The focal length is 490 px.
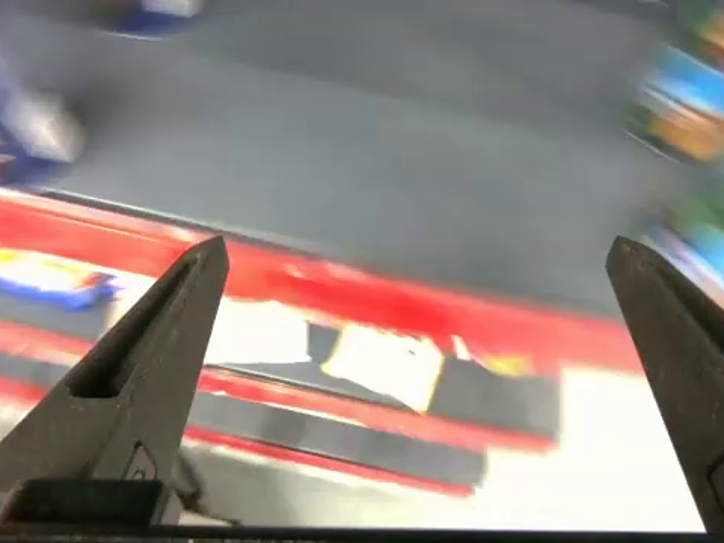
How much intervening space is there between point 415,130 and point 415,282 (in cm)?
12.0

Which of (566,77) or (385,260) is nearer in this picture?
(385,260)

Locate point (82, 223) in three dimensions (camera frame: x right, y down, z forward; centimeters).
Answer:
(-16.5, -2.8, 30.0)

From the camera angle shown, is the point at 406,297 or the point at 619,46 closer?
the point at 406,297

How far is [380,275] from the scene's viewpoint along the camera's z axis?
11.67 inches

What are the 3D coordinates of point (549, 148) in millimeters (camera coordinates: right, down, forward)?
(136, -88, 352)

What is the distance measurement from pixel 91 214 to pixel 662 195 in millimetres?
374

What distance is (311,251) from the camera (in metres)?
0.300

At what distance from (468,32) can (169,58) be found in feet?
0.769

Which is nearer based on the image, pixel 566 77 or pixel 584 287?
pixel 584 287

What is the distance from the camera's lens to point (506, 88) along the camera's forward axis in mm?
377

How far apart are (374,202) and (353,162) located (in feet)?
0.115

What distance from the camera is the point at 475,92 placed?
37.2cm

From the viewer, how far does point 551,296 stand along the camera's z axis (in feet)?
0.978

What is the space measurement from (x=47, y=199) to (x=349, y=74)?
0.715 ft

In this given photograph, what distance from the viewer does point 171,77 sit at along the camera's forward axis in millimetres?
357

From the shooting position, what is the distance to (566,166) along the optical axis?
0.345 metres

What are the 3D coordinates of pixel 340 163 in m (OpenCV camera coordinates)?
(-0.013, -0.072, 0.332)

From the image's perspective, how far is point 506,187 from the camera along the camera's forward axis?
1.093 feet

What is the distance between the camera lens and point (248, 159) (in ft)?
1.074

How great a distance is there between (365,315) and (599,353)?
0.489ft
